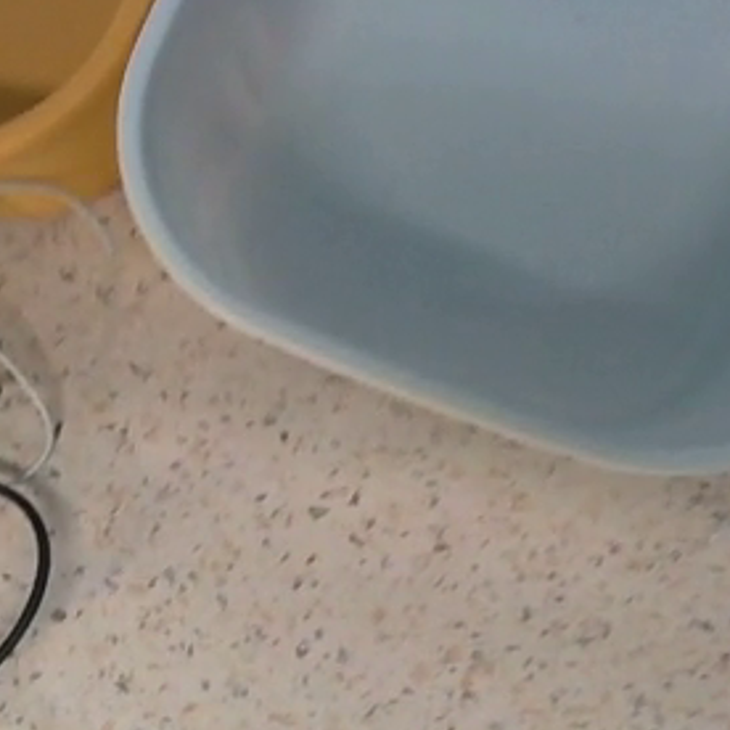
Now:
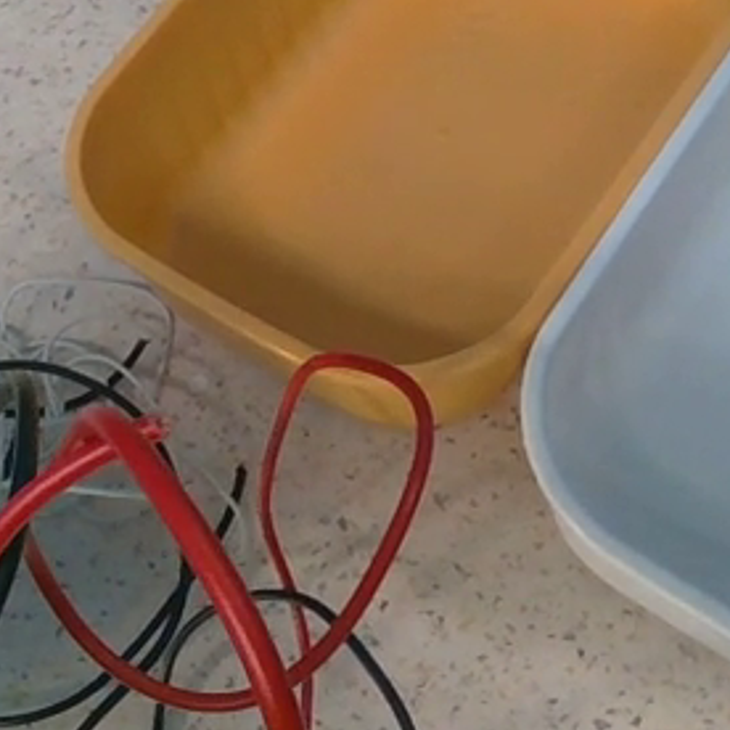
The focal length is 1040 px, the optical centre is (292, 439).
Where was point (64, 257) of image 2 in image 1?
out of view
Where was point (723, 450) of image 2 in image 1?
[411, 172]
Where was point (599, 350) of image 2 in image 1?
[242, 77]
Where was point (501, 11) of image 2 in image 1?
out of view
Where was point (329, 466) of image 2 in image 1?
out of view
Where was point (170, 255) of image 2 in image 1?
out of view
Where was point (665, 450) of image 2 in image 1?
[346, 185]
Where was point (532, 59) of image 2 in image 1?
out of view
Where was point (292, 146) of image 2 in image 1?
out of view
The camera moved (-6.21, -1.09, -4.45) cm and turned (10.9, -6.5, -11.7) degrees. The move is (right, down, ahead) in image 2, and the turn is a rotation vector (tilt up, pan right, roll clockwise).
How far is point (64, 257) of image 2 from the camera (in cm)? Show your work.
Match in image 1: out of view, so can't triangulate
Estimated depth ≈ 38.7 cm
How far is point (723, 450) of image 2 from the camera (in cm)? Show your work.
Match in image 1: (411, 172)
Lens distortion: small
Without the rotation = (411, 172) rotated by (-10.9, 6.5, 11.7) degrees = (559, 412)
Shift in x = 559 - 723 = -164 px
Pixels from centre = 559 - 292 = 267 px
Depth = (focal length × move right - pixels from centre × move ahead) / shift = (1040 × (-6.21) - 267 × (-4.45)) / (-164) = (-6458.4 - (-1188.15)) / (-164) = -5270.25 / (-164) = 32.1 cm
